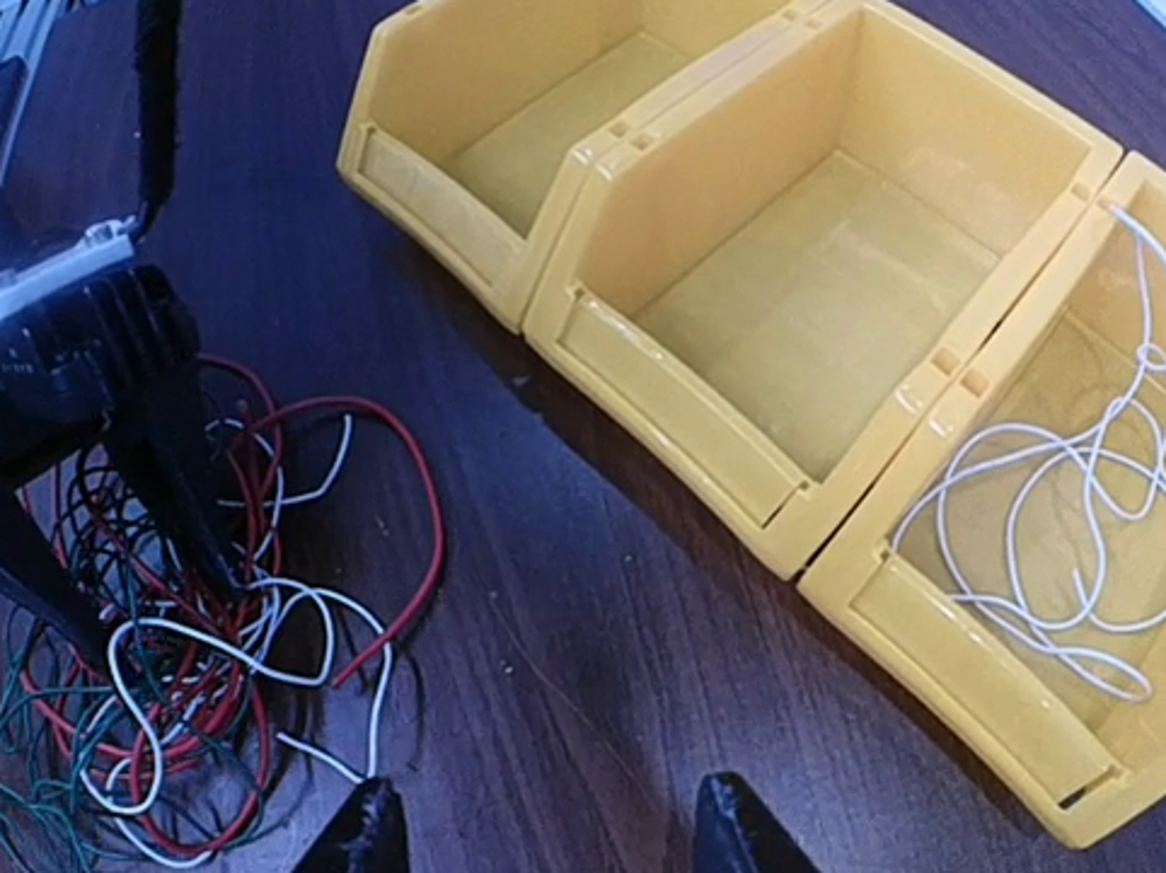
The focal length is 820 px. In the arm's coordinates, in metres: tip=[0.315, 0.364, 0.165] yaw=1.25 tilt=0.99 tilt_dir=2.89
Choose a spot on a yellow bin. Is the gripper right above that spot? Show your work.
Yellow bin: at (506, 81)
Spot straight below the gripper: (608, 834)
Gap right in the image ≈ -0.026 m
Gap up in the image ≈ 0.297 m
Image right, in the arm's axes = (cos(yaw), sin(yaw)) = (cos(1.25), sin(1.25)) = (0.315, 0.949)
Image up, in the arm's axes = (-sin(yaw), cos(yaw)) = (-0.949, 0.315)
Move = gap right * image right + gap up * image up = -0.026 * (0.315, 0.949) + 0.297 * (-0.949, 0.315) = (-0.290, 0.069) m
New position = tip + move = (0.315, 0.364) + (-0.290, 0.069) = (0.025, 0.433) m
Distance to move = sqrt((-0.290)^2 + 0.069^2) = 0.298 m
Lined up (within 0.02 m)? 0.298 >= 0.02, so no
